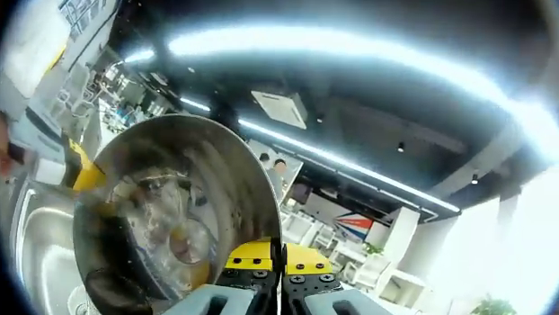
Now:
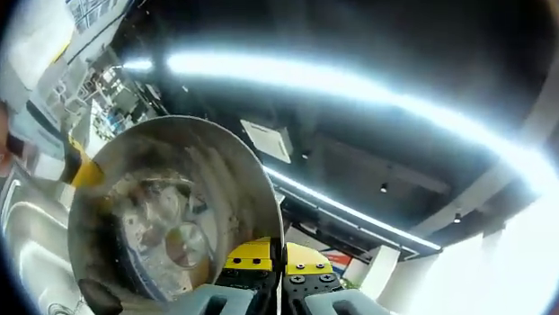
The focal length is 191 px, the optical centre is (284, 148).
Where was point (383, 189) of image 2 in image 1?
[400, 149]
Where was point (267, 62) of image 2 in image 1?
[270, 31]
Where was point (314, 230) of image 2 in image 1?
[335, 195]
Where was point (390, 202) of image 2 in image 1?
[408, 161]
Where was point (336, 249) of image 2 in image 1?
[357, 213]
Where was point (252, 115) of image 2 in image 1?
[262, 85]
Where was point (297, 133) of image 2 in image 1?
[309, 97]
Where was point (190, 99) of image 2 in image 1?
[199, 79]
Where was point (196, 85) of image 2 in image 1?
[201, 64]
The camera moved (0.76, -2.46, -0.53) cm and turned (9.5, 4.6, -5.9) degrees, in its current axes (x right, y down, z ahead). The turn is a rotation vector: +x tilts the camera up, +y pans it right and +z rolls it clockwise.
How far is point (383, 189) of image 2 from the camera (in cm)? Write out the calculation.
In image 1: (400, 149)
Lens distortion: too large to triangulate
Depth ≈ 300.5 cm
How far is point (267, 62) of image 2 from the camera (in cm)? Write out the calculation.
In image 1: (270, 31)
Lens distortion: too large to triangulate
Depth ≈ 246.3 cm
